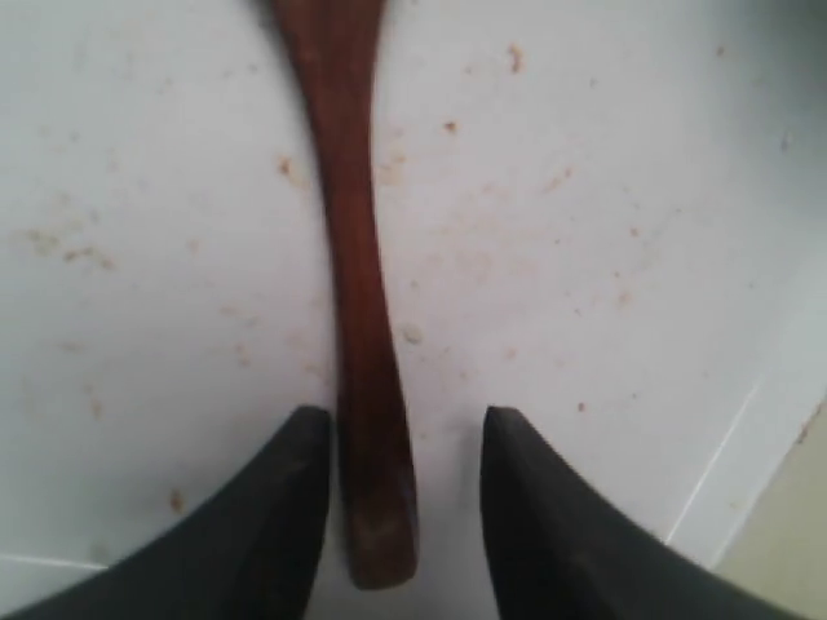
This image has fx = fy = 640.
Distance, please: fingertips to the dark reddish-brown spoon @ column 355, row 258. 0.038 m
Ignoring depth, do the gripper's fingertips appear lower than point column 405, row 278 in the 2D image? yes
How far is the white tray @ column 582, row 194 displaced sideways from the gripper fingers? right by 0.036 m
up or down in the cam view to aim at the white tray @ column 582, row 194 up
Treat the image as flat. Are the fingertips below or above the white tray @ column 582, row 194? below
